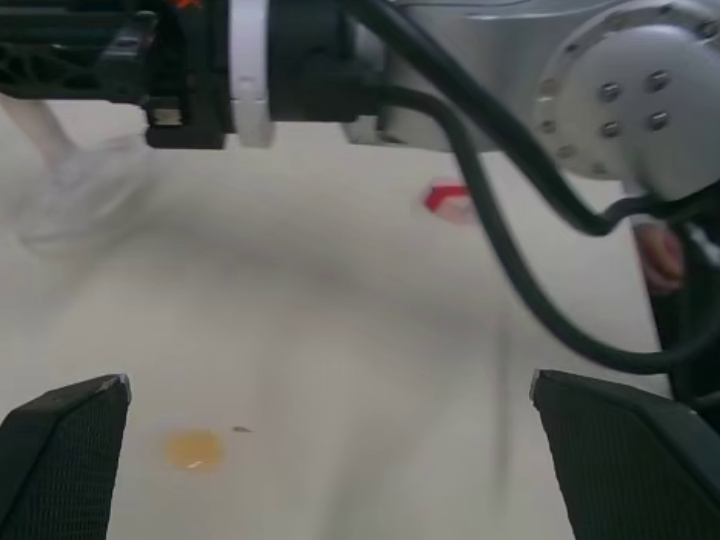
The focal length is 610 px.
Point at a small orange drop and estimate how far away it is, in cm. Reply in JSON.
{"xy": [194, 451], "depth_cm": 19.3}
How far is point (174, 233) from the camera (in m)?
0.28
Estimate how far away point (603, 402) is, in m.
0.08
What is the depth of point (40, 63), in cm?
18.5
